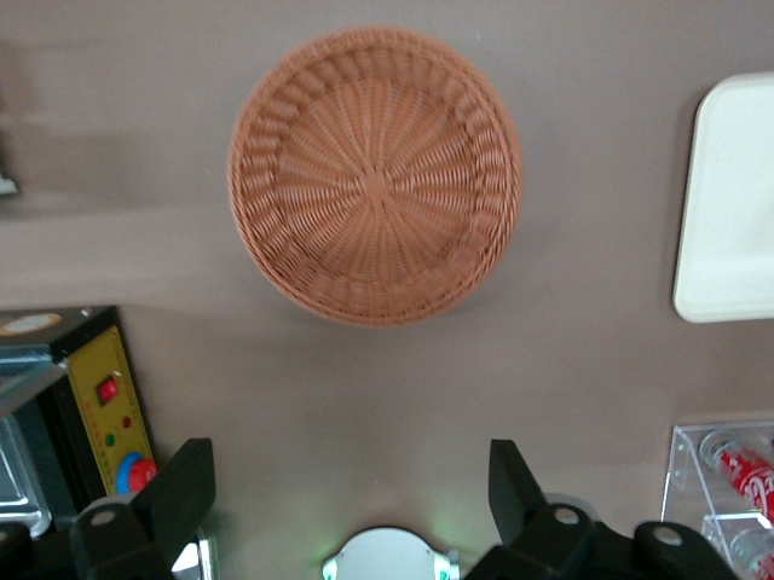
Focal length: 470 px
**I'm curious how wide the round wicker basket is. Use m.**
0.287 metres

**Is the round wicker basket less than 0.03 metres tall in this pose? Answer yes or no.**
no

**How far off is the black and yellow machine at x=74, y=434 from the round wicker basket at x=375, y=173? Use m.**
0.411 metres

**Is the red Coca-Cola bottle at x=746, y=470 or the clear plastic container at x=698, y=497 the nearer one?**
the red Coca-Cola bottle

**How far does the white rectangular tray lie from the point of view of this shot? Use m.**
0.544 metres

